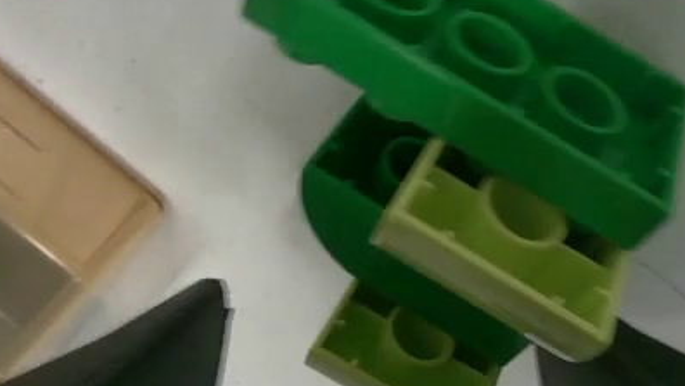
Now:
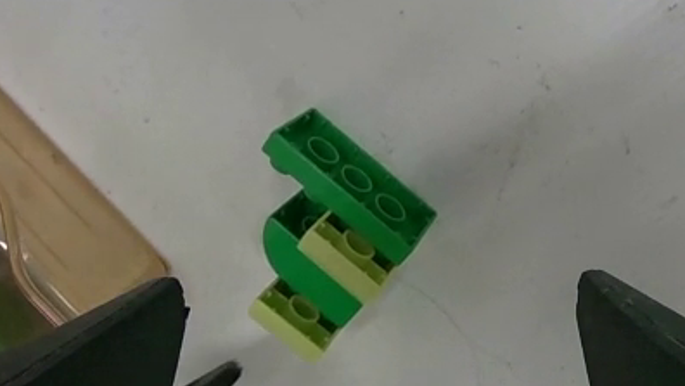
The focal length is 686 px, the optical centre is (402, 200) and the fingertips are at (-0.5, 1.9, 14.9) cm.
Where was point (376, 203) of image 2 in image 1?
[548, 96]
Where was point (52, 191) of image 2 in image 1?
out of view
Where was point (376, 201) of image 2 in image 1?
[548, 92]
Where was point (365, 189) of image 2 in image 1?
[517, 67]
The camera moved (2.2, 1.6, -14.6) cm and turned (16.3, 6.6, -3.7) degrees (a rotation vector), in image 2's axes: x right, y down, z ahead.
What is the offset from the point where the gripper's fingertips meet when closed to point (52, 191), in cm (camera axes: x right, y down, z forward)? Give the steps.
Match in image 1: out of view, so can't triangulate
Depth by eye ~ 32.3 cm
Right of the camera = (x - centre x) * depth / focal length = (52 - 402) * 32.3 / 686 = -16.5 cm
Down from the camera = (y - centre y) * depth / focal length = (191 - 200) * 32.3 / 686 = -0.4 cm
Offset = (right, down, depth) - fingertips = (-16.5, -0.4, 32.3) - (-0.5, 1.9, 14.9) = (-16.0, -2.3, 17.4) cm
Is that point where the fingertips would close? no
